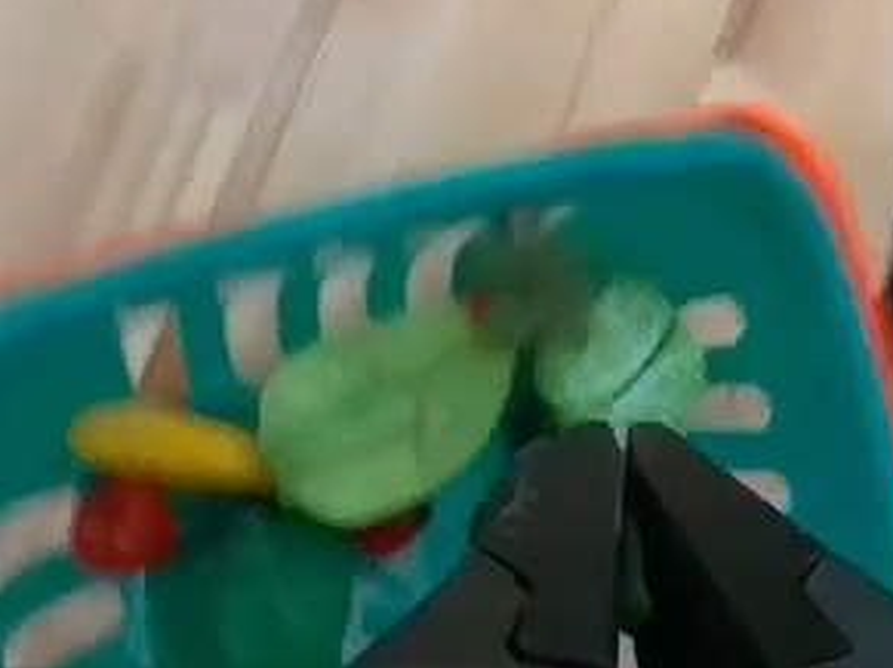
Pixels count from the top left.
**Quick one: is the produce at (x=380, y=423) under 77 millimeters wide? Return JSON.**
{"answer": true}

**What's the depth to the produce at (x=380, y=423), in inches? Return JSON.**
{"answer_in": 10.1}

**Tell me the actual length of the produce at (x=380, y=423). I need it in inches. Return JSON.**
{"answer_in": 2.8}

